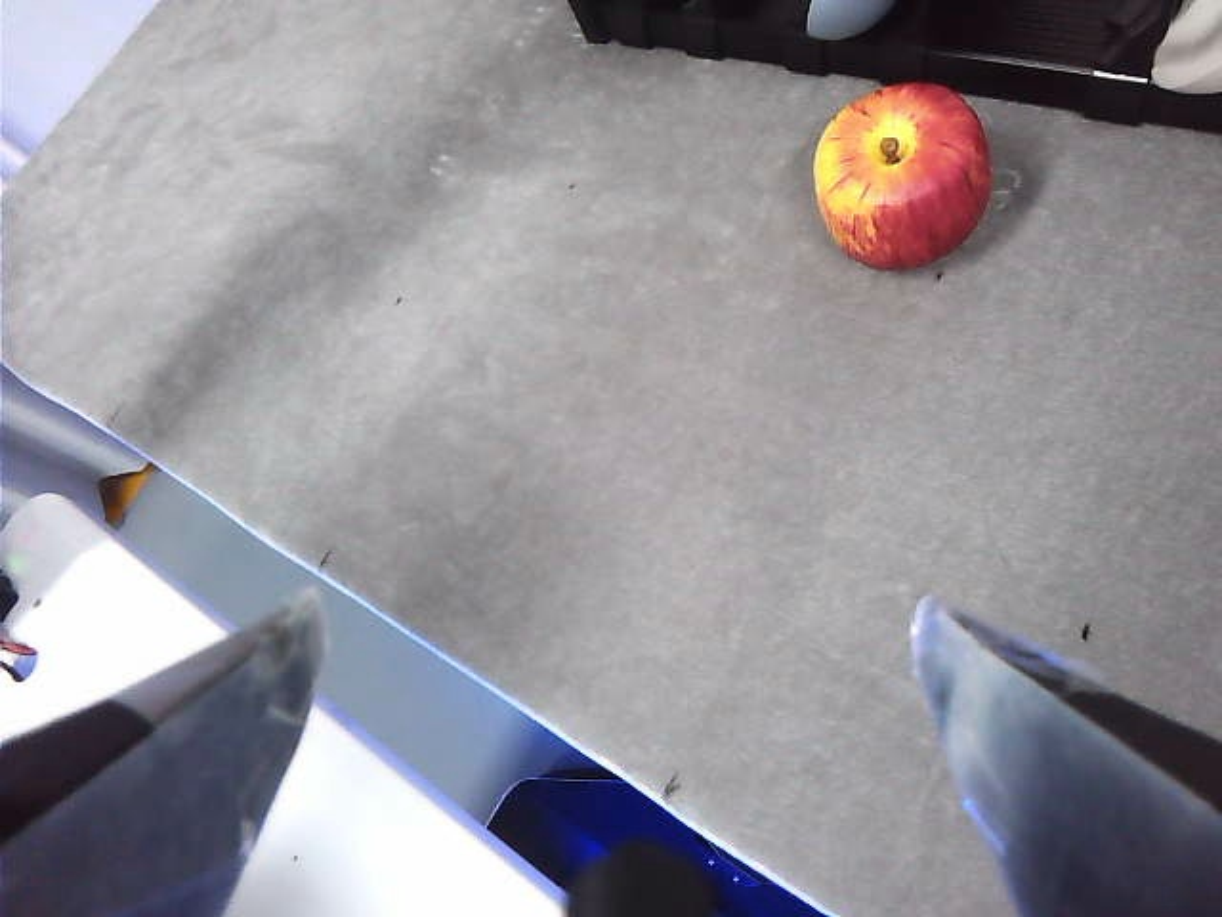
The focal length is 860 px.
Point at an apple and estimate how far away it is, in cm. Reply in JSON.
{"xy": [902, 157], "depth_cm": 34.5}
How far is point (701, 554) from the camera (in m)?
0.372
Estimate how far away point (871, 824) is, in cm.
30.6
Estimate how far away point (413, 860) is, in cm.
36.4
